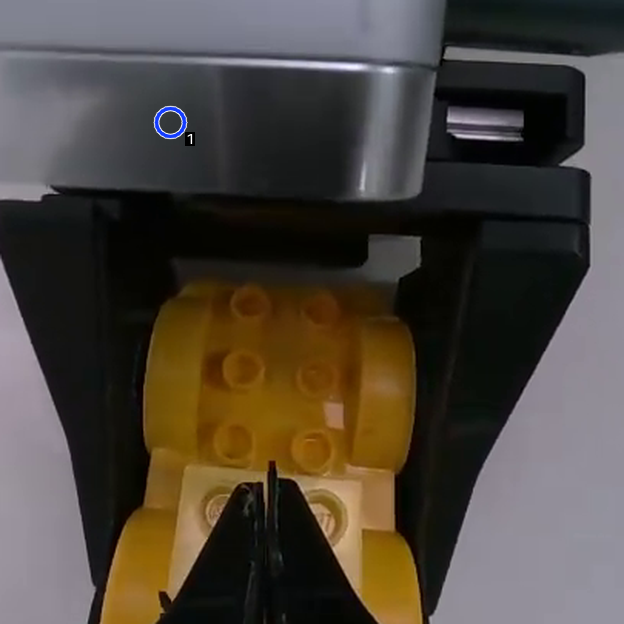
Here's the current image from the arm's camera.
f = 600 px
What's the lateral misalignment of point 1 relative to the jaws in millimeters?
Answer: left: 8 mm
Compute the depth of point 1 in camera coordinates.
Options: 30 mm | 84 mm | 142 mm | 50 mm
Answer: 50 mm
